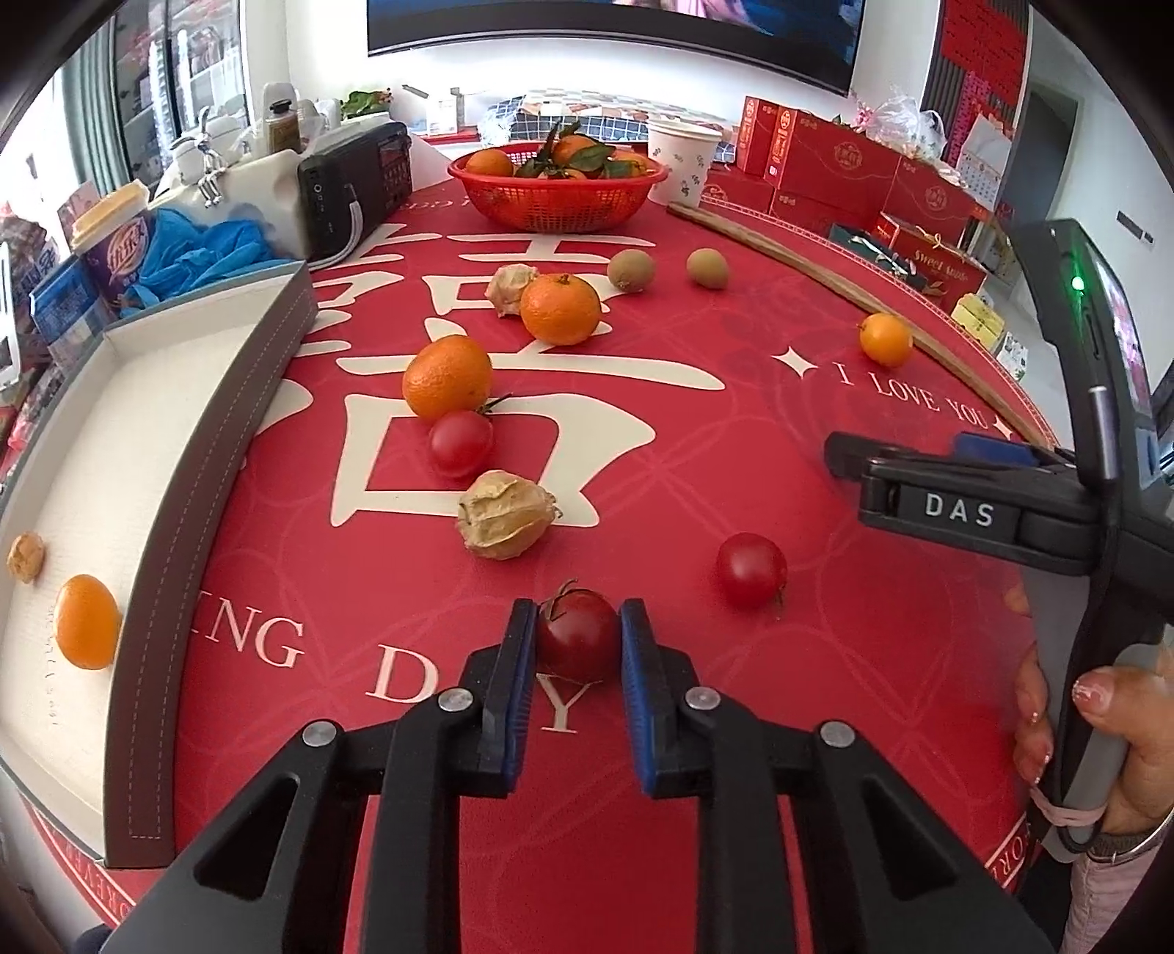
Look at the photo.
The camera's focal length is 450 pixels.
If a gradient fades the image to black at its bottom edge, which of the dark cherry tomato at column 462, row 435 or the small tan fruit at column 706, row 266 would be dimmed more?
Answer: the dark cherry tomato
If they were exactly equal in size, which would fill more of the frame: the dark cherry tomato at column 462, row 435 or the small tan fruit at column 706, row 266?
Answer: the dark cherry tomato
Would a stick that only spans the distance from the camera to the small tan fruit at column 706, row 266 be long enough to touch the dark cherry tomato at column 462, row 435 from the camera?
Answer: yes
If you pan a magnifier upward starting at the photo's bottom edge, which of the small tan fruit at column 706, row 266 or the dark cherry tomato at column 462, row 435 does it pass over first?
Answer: the dark cherry tomato
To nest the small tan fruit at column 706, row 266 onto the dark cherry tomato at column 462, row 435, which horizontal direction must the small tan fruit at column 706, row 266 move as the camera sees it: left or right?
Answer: left
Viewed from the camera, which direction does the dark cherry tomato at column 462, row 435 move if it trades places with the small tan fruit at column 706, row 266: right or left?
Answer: right
